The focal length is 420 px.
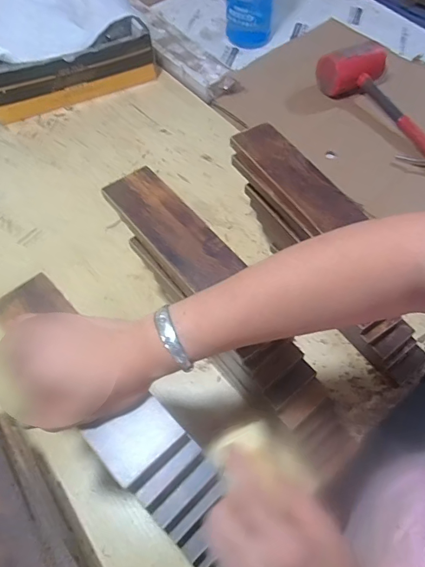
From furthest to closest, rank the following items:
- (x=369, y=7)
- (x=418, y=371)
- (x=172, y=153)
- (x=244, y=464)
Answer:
(x=369, y=7) > (x=172, y=153) > (x=418, y=371) > (x=244, y=464)

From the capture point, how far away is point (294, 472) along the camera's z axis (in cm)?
33.5

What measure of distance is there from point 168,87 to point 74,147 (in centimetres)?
23.8

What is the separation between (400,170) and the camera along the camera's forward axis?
741 mm

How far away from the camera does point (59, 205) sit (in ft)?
2.338

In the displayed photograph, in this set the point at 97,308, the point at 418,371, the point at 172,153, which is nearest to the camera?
the point at 418,371

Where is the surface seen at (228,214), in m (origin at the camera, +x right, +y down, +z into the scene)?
(0.029, -0.112, 0.686)

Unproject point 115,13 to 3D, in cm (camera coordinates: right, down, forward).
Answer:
(-17.2, -48.6, 78.5)

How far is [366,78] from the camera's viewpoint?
821 millimetres

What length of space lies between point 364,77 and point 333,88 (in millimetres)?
62

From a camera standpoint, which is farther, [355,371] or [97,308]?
[97,308]

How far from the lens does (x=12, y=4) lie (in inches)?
32.24

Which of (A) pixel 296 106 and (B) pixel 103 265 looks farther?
(A) pixel 296 106

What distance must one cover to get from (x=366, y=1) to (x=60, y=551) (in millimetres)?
1308

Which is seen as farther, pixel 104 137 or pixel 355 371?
pixel 104 137

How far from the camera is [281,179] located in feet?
1.681

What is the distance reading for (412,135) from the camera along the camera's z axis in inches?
29.93

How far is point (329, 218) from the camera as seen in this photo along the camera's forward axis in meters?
0.474

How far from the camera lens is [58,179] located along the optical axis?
2.440 feet

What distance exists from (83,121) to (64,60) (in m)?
0.101

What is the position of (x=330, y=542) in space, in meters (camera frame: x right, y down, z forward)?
(0.088, 0.191, 0.302)

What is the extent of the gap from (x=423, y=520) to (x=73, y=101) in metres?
0.849

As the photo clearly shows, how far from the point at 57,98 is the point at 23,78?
0.203 ft
